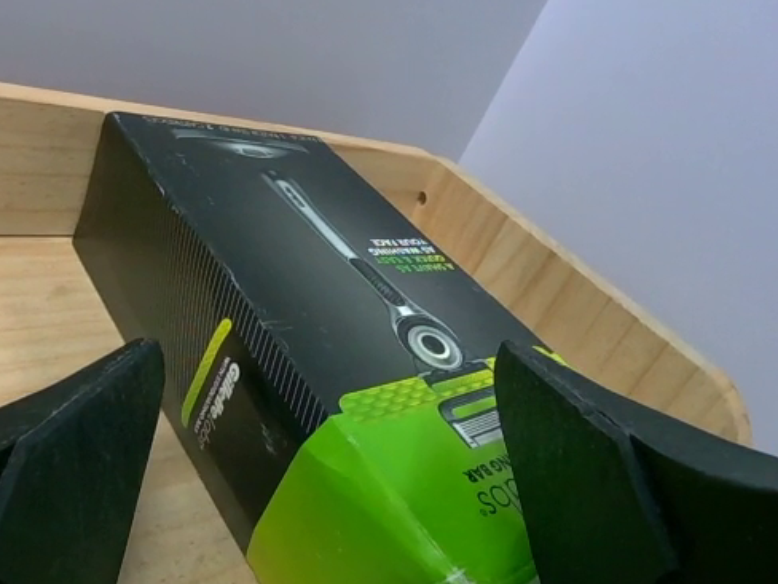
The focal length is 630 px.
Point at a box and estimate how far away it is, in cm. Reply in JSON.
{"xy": [329, 345], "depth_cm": 15.3}
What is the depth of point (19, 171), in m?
0.209
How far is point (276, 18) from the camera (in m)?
0.300
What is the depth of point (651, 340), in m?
0.255
